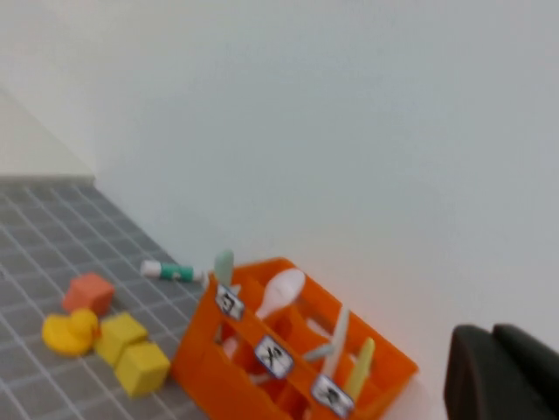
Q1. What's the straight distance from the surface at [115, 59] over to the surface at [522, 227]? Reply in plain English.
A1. I'd say 0.583 m.

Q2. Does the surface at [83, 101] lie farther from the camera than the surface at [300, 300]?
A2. Yes

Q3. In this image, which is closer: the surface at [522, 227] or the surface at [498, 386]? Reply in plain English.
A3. The surface at [498, 386], I think.

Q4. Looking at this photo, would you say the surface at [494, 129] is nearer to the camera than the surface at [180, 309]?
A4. Yes

